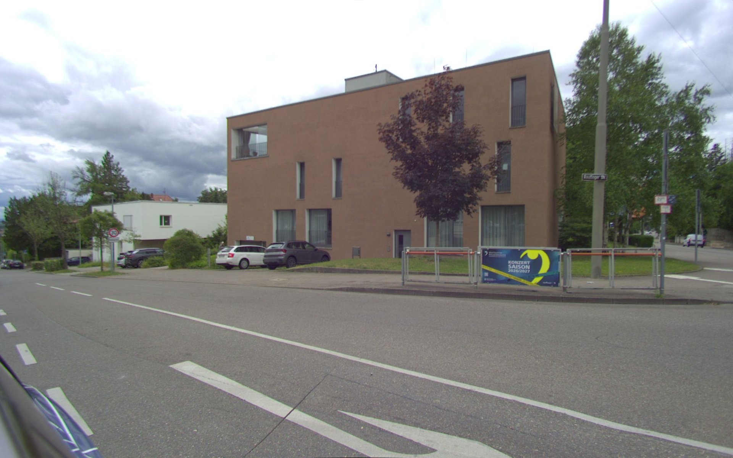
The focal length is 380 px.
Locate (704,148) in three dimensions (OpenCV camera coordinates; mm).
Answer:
(16195, -3634, 17927)

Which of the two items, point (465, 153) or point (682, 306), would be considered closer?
point (682, 306)

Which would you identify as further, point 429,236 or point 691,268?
point 429,236

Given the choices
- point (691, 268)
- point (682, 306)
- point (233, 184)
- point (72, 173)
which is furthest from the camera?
point (72, 173)

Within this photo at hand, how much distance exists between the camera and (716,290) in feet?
29.1

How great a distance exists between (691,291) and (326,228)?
19879 mm

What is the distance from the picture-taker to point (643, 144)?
1815 centimetres

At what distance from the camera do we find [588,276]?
11599 mm

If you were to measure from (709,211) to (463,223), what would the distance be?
11130 millimetres

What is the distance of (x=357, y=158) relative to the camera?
947 inches

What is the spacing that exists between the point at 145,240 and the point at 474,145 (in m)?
47.4

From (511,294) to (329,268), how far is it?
8925 millimetres

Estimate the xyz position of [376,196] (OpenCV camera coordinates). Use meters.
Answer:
(0.94, -1.88, 23.39)

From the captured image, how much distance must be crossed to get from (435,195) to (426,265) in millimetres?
2643

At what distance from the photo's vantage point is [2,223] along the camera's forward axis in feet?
202

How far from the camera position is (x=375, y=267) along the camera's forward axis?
14.8 metres

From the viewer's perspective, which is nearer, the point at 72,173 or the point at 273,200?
the point at 273,200

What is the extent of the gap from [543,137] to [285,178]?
16.7 meters

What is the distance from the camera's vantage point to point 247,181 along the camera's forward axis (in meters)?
29.2

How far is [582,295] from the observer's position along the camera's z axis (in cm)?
852

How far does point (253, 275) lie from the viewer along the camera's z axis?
17.2 metres

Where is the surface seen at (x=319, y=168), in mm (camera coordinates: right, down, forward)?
(-2768, -3862, 25591)

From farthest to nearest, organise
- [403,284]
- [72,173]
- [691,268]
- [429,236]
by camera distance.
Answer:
[72,173]
[429,236]
[691,268]
[403,284]
